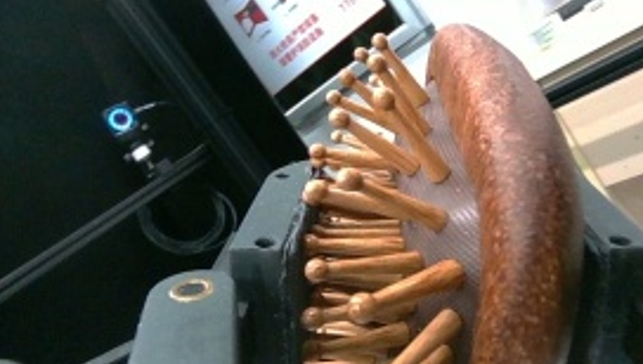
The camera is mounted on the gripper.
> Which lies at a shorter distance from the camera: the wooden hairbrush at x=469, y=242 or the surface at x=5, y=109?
The wooden hairbrush at x=469, y=242.
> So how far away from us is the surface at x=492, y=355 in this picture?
6.5 centimeters.
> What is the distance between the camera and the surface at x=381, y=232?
9.3 centimeters.
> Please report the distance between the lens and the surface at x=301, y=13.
144.3 centimeters.
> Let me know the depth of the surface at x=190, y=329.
6.8 centimeters.
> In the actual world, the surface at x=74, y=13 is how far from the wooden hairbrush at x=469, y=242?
161.4 centimeters.
